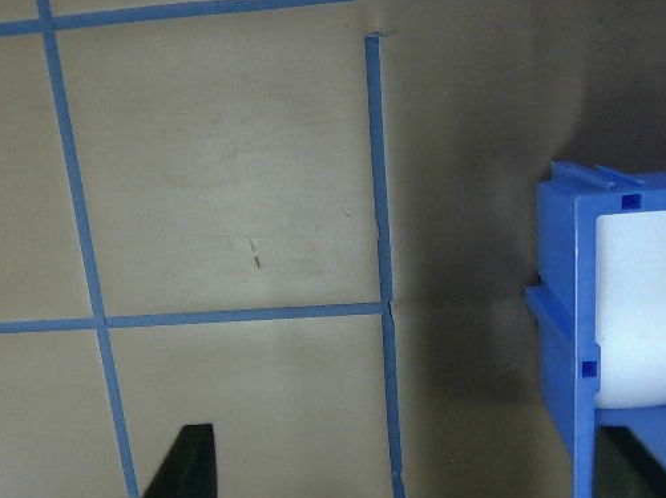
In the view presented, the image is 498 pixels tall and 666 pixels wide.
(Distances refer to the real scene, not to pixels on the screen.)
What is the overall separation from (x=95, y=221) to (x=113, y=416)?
176 millimetres

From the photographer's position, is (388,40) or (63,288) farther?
(63,288)

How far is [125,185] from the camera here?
49.0 cm

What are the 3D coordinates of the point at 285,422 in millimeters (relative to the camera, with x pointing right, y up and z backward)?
(-41, -150, -532)

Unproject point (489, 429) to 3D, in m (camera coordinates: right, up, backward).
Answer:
(0.132, -0.152, -0.517)

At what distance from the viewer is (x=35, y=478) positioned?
571 mm

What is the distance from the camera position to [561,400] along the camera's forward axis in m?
0.424

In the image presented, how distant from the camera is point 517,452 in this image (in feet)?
1.705

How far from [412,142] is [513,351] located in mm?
188

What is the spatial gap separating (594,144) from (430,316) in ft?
0.593

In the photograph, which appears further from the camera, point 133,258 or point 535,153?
point 133,258

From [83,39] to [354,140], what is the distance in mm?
218

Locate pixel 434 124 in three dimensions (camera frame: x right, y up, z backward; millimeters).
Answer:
(75, 93, -456)

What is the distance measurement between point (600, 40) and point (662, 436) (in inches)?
11.08

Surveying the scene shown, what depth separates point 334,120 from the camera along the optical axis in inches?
18.20

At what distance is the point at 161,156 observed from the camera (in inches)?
18.97

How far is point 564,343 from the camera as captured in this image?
37.8cm

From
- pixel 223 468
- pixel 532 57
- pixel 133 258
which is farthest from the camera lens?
pixel 223 468

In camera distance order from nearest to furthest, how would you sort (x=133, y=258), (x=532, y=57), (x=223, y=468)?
(x=532, y=57), (x=133, y=258), (x=223, y=468)

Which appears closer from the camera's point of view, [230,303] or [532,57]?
[532,57]

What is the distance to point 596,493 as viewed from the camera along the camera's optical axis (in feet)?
0.452

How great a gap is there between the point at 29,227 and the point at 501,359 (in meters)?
0.400

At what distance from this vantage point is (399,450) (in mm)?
530
